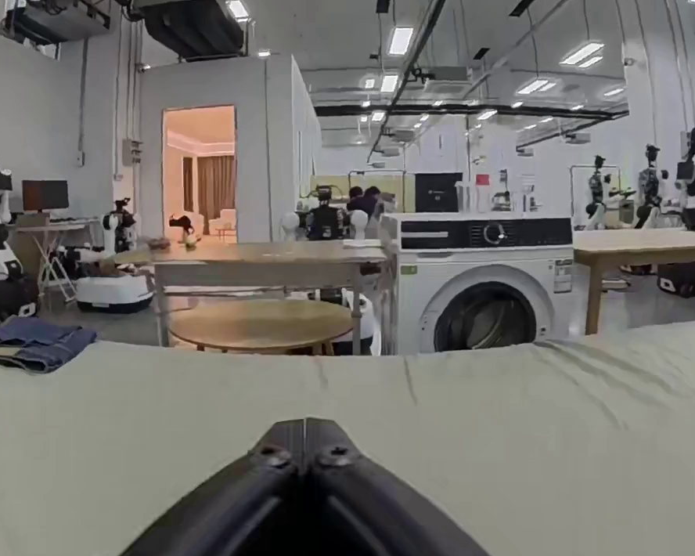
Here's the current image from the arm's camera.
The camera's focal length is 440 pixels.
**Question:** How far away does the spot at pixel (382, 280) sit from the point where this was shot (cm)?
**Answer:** That's 154.7 cm.

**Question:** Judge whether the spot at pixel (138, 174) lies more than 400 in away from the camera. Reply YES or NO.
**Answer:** NO

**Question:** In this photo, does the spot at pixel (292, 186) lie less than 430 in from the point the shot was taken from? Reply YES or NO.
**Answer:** YES

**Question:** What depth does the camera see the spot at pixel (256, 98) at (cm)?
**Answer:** The camera is 590.2 cm from the spot at pixel (256, 98).

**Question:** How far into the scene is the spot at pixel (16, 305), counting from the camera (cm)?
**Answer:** Roughly 278.8 cm from the viewpoint.

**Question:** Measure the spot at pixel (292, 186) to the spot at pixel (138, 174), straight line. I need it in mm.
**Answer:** I get 2318 mm.

